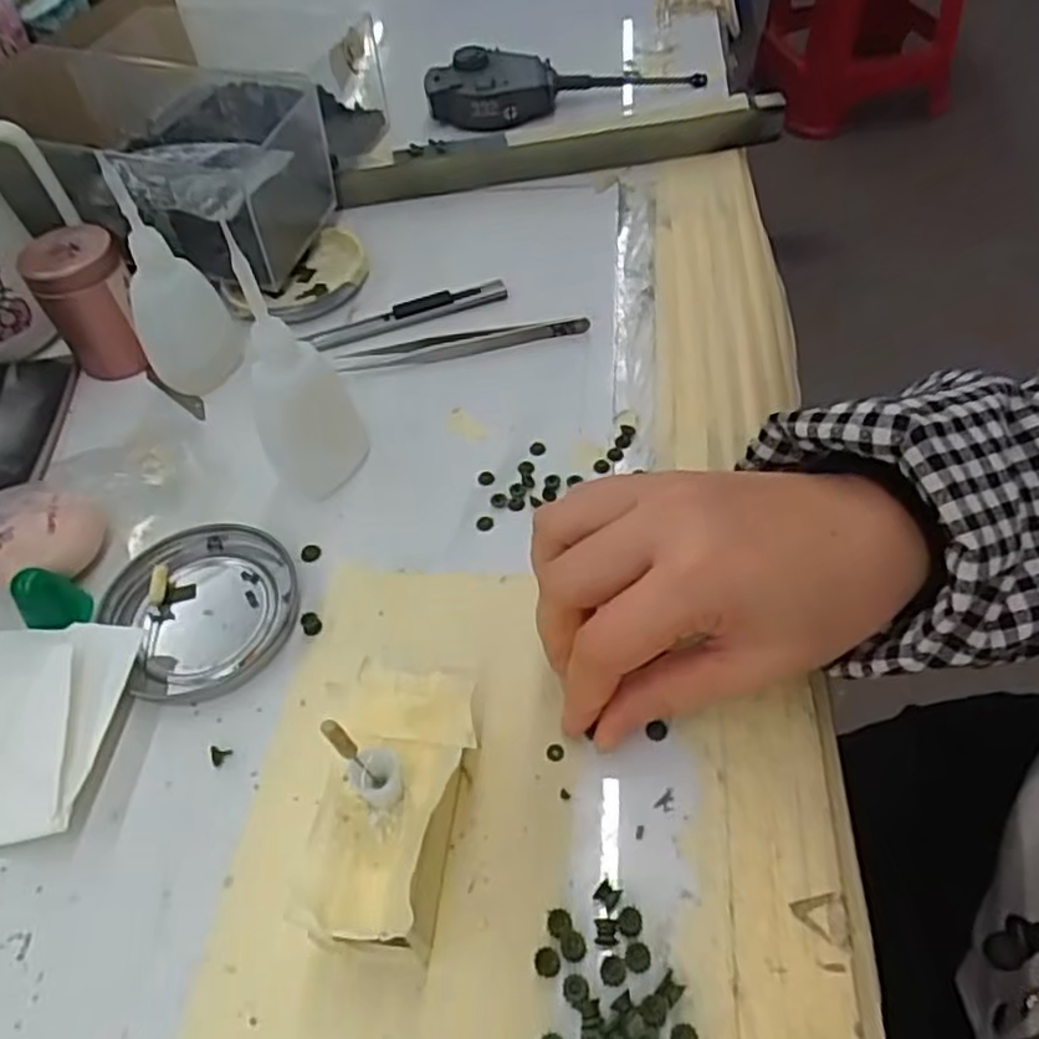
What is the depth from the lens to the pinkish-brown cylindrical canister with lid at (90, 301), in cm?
41.5
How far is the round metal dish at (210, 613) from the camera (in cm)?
33.2
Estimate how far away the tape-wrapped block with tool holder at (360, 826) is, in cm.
25.6
